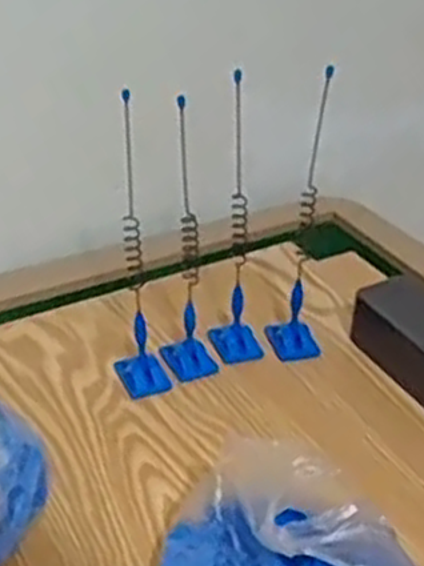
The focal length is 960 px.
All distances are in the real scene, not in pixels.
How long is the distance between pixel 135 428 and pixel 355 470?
16.1 cm

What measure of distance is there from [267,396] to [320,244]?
0.765 feet

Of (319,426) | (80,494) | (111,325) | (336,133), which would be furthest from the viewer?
(336,133)

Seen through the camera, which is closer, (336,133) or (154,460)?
(154,460)

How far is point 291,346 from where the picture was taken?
2.565ft

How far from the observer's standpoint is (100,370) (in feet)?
2.471

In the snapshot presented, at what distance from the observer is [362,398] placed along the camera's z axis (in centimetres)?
73.8

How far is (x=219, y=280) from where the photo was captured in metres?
0.862

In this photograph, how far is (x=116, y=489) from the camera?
0.649 metres

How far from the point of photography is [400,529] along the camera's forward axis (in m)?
0.644

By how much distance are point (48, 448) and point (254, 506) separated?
0.213 meters

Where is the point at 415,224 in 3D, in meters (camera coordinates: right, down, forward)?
(0.344, -0.098, 1.681)

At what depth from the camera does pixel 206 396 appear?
73.7 cm

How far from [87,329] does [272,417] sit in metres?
0.181

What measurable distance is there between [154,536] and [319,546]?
0.532 ft

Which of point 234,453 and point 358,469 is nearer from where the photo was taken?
point 234,453

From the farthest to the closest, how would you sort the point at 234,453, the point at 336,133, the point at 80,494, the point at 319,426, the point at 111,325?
the point at 336,133 → the point at 111,325 → the point at 319,426 → the point at 80,494 → the point at 234,453

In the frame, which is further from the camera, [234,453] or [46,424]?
[46,424]

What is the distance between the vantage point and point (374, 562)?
0.483 meters

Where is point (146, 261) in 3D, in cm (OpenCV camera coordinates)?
(-4.9, -1.5, 71.0)

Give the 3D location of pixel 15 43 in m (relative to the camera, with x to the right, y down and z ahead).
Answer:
(-0.259, -0.315, 1.268)

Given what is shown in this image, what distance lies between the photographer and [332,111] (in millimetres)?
1622

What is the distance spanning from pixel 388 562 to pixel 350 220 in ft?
1.768
